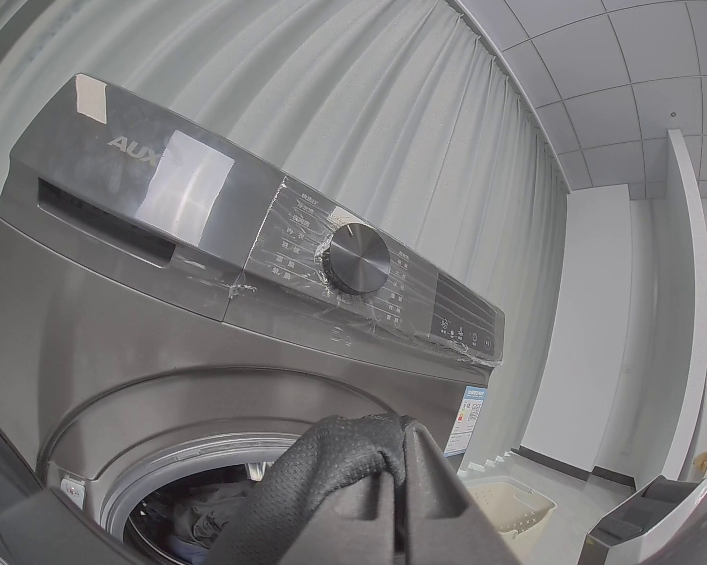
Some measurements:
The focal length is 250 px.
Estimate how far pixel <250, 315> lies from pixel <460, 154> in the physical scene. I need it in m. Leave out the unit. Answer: 1.325
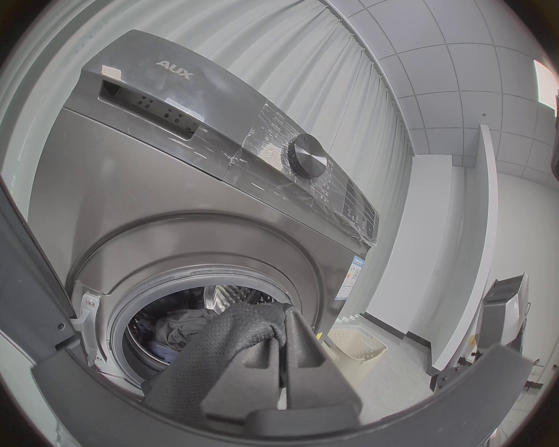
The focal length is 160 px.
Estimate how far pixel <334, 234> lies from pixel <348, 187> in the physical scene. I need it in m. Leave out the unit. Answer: 0.096
